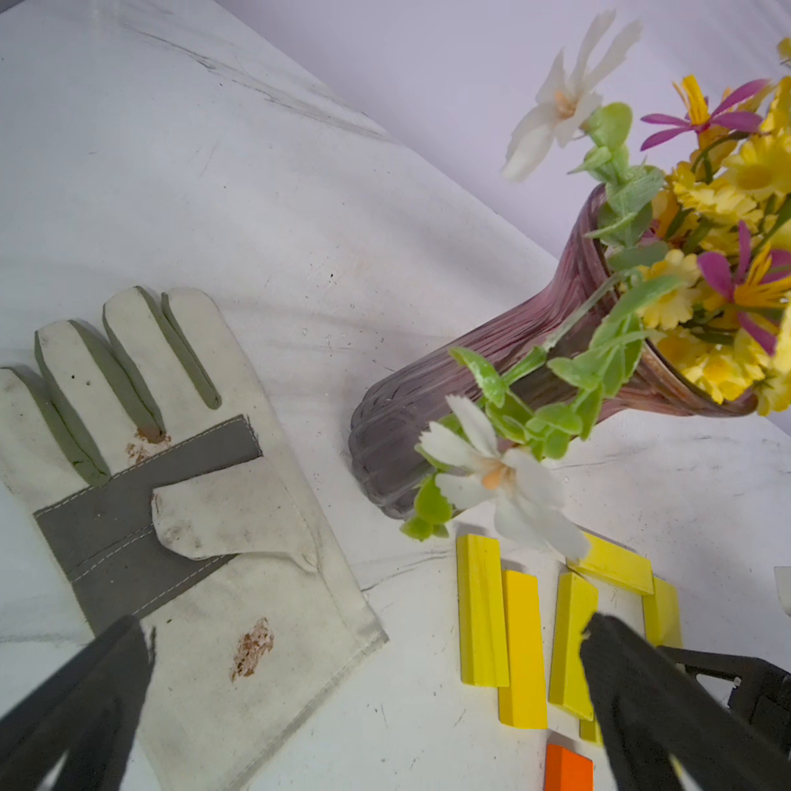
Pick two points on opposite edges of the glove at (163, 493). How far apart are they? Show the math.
Actual size ≈ 25.5 cm
Opposite edges: (72, 321), (290, 733)
Size in the image = √((290 - 72)² + (733 - 321)²) = 466 px
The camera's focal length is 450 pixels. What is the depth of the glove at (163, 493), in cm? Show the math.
Distance from the camera = focal length · actual size / size in the image = 450 · 25.5 / 466 = 24.6 cm
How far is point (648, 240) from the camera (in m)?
0.148
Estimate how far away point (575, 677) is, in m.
0.333
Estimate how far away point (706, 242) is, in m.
0.141
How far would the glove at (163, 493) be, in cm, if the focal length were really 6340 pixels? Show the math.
Distance from the camera = focal length · actual size / size in the image = 6340 · 25.5 / 466 = 346.9 cm
